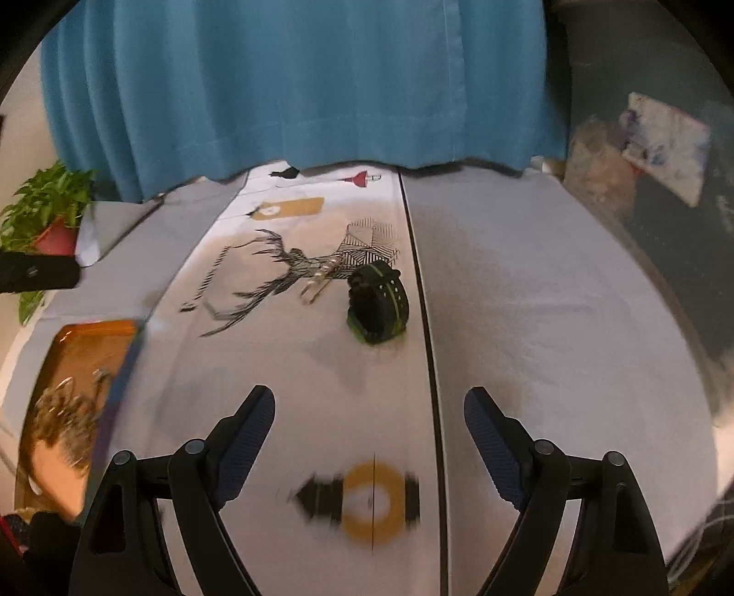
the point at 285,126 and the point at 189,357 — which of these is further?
the point at 285,126

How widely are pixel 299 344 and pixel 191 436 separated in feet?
0.401

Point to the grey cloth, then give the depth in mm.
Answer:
[551, 298], 247 mm

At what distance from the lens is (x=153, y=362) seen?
224 millimetres

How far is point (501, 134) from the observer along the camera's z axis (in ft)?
1.320

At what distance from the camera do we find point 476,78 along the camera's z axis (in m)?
0.333

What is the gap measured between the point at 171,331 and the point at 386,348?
9.04 inches

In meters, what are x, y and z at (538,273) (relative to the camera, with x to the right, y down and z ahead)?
(0.191, -0.040, 0.272)

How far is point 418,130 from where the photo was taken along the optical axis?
1.257 feet

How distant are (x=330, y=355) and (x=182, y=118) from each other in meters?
0.645

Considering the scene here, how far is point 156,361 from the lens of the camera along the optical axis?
0.739ft

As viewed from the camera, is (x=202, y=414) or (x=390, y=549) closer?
(x=390, y=549)

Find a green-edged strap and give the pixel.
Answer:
(379, 305)

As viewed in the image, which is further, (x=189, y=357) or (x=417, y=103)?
(x=417, y=103)

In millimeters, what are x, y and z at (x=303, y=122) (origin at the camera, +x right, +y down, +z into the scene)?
(-112, -325, 402)

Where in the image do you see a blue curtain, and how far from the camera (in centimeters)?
(298, 83), 34.8 centimeters

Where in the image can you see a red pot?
(58, 240)

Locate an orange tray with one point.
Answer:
(87, 349)

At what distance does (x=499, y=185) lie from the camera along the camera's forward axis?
43.8 centimetres

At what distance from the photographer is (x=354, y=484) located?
0.154 metres

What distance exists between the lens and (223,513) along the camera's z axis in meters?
0.136
